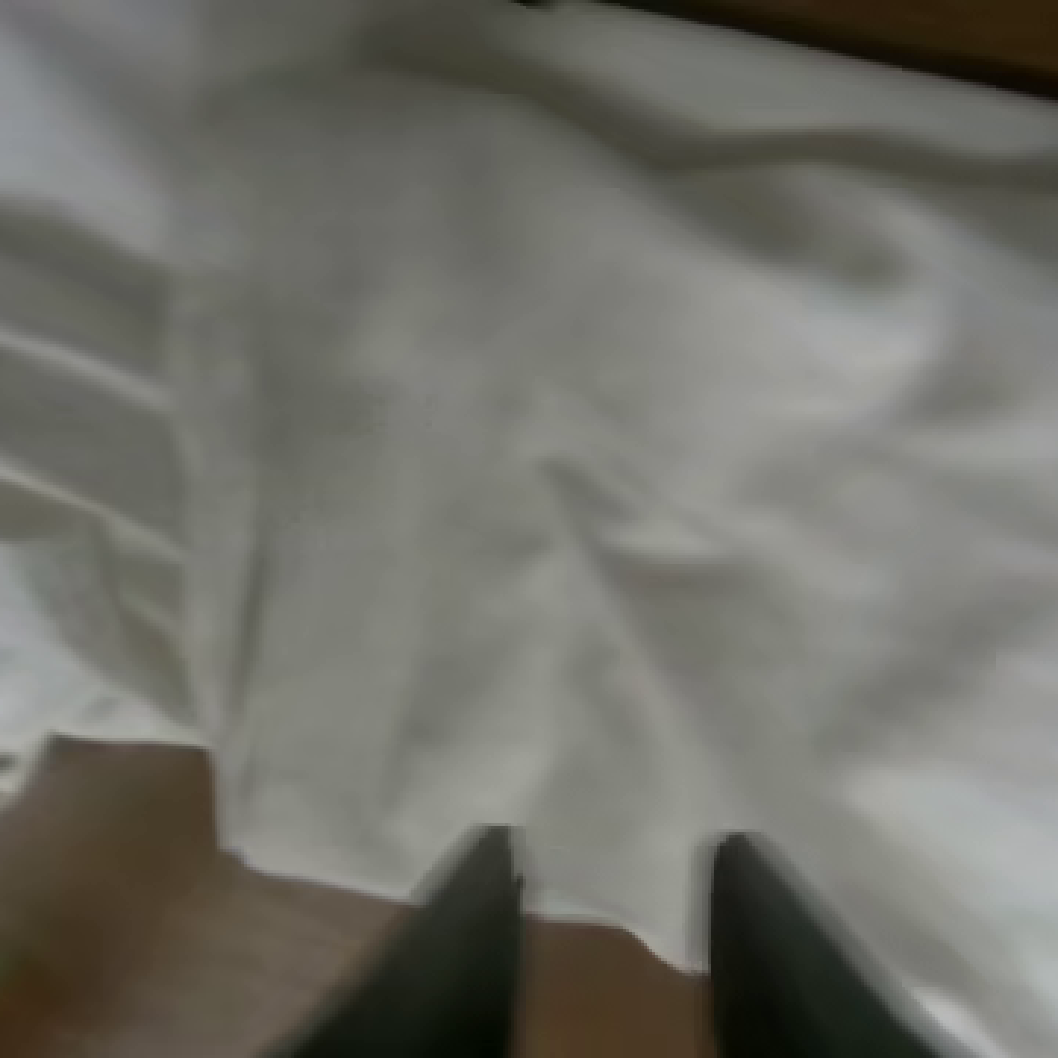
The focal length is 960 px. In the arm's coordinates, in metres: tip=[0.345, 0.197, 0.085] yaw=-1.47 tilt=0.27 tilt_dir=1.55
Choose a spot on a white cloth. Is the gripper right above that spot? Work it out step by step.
White cloth: at (877, 504)
Going straight down, the gripper lands at: (722, 594)
Error right in the picture ~ 0.022 m
Error up in the picture ~ 0.018 m
Picture right, in the arm's axes = (cos(yaw), sin(yaw)) = (cos(-1.47), sin(-1.47)) = (0.101, -0.995)
Picture up, in the arm's axes = (-sin(yaw), cos(yaw)) = (0.995, 0.101)
Move = error right * picture right + error up * picture up = 0.022 * (0.101, -0.995) + 0.018 * (0.995, 0.101) = (0.020, -0.020) m
Goal = tip + move = (0.345, 0.197) + (0.020, -0.020) = (0.365, 0.177) m
Length of the move = sqrt(0.020**2 + (-0.020)**2) = 0.028 m
Lined up (within 0.02 m)? 0.028 >= 0.02, so no
